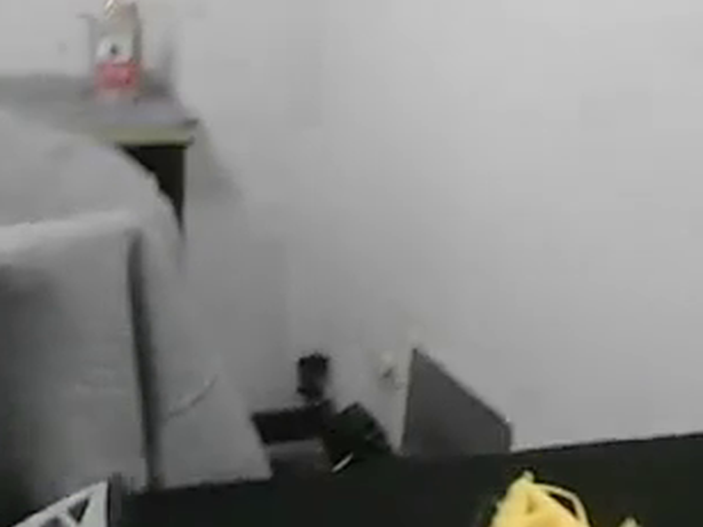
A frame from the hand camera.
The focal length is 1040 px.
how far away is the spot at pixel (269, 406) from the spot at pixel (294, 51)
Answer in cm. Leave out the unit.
70.0
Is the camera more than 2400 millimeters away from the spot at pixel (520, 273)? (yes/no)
no
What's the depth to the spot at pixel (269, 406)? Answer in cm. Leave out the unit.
207.7
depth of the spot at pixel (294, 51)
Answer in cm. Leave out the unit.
188.3
